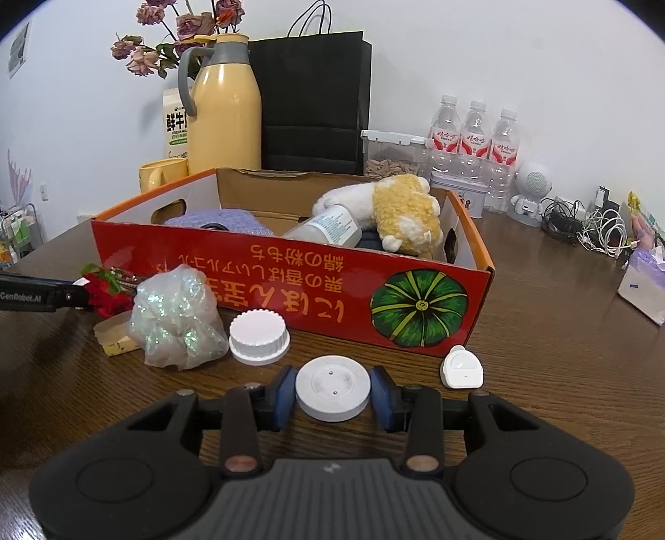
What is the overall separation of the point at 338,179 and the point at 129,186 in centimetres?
86.2

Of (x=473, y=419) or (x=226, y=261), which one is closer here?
(x=473, y=419)

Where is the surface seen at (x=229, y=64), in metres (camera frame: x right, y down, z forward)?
(-0.173, -0.393, 0.380)

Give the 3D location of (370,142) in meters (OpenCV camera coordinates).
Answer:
(0.066, -0.278, 0.492)

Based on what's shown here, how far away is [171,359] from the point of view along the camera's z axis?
0.156 metres

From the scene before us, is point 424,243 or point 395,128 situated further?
point 395,128

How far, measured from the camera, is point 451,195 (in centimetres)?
32.1

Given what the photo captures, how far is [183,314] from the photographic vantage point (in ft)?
0.503

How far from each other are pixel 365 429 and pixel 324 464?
0.103 m

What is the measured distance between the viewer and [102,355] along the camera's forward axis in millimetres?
175

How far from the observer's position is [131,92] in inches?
25.25

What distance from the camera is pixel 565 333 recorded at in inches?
9.06

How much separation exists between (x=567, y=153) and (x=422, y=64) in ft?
1.202

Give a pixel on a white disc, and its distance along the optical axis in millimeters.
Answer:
(332, 387), 135 millimeters

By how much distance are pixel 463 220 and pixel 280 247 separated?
6.54 inches

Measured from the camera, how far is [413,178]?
0.901ft

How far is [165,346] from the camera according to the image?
15.1 centimetres

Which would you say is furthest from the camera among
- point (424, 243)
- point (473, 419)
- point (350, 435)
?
point (424, 243)
